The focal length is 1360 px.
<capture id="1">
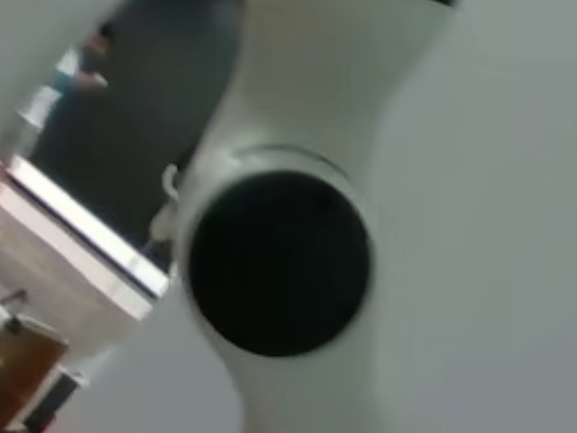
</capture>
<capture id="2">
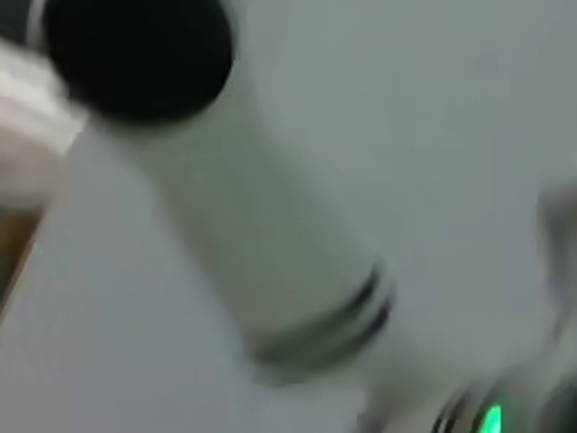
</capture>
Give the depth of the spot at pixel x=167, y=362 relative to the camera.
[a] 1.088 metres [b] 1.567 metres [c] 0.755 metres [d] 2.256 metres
[c] 0.755 metres
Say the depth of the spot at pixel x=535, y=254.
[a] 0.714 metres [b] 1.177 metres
[a] 0.714 metres
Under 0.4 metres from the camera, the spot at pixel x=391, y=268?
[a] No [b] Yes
[a] No
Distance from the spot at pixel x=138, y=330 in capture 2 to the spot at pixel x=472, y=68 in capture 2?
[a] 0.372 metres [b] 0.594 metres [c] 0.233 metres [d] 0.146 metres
[c] 0.233 metres
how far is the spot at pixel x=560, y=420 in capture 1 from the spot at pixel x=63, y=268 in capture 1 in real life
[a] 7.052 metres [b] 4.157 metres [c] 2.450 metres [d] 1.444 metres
[b] 4.157 metres
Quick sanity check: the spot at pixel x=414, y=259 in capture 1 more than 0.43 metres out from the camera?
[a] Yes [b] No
[a] Yes
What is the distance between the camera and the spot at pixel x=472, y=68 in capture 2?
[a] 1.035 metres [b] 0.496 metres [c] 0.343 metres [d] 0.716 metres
[d] 0.716 metres
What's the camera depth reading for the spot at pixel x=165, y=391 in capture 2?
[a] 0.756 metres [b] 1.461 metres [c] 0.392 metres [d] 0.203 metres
[a] 0.756 metres
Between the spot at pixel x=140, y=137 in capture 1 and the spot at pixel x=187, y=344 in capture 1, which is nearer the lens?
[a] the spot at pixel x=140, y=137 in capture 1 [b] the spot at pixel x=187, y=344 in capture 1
[b] the spot at pixel x=187, y=344 in capture 1
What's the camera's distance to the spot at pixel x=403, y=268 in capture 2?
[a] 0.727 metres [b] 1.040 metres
[a] 0.727 metres
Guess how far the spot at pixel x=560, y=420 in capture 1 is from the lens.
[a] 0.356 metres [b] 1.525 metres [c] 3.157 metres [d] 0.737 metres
[d] 0.737 metres
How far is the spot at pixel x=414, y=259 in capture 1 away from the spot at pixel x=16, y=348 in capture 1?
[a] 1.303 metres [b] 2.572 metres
[a] 1.303 metres
